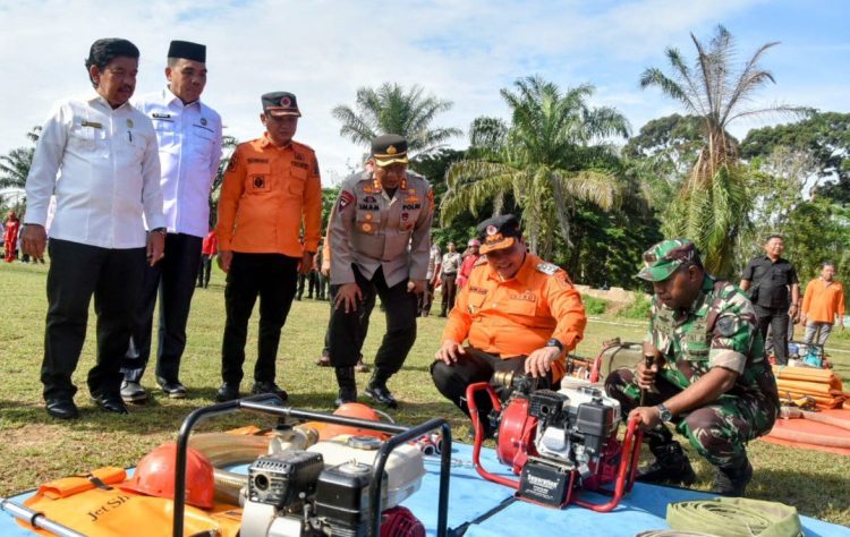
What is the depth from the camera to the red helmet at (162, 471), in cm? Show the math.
Edges: (122, 483), (213, 505)
Real size across the line of sight: about 39.0 cm
Size in pixels = sqrt((213 - 122)^2 + (505 - 483)^2) = 94 px
Focal length: about 740 px
Depth = focal length * real size / size in pixels = 740 * 39.0 / 94 = 307.0 cm
